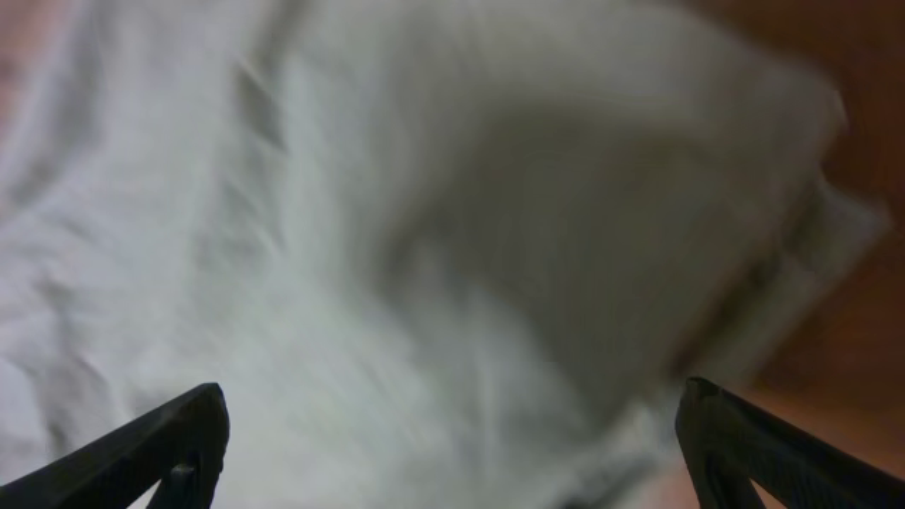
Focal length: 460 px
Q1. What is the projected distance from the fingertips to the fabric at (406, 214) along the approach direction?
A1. around 75 mm

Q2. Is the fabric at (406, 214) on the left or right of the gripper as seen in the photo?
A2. left

